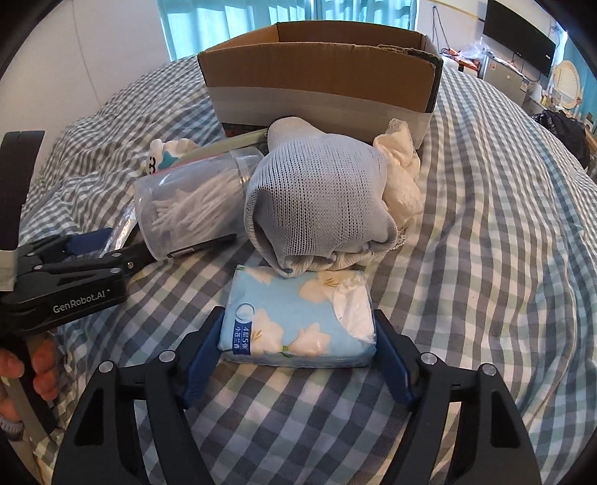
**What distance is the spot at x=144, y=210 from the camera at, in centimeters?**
approximately 11.7 cm

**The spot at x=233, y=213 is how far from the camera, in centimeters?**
approximately 13.6 cm

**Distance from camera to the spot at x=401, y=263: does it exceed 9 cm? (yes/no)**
yes

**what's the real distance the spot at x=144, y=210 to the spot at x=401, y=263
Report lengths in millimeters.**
approximately 166 mm

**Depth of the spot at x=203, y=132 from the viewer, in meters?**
approximately 0.255 m

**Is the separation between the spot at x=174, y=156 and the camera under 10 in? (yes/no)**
yes

